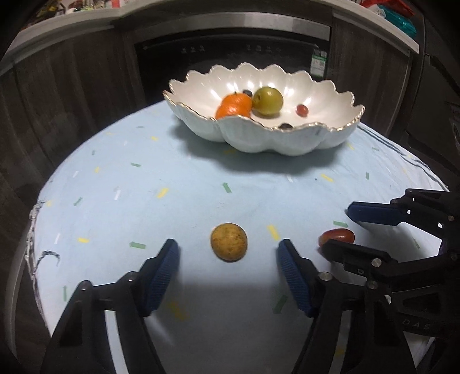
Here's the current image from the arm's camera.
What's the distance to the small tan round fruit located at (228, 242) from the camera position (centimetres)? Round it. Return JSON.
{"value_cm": 11}

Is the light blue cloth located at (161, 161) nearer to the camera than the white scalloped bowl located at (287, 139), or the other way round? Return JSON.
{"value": "white scalloped bowl"}

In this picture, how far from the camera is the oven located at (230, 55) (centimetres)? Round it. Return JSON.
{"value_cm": 38}

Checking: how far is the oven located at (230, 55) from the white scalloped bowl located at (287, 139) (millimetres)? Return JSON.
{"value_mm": 425}

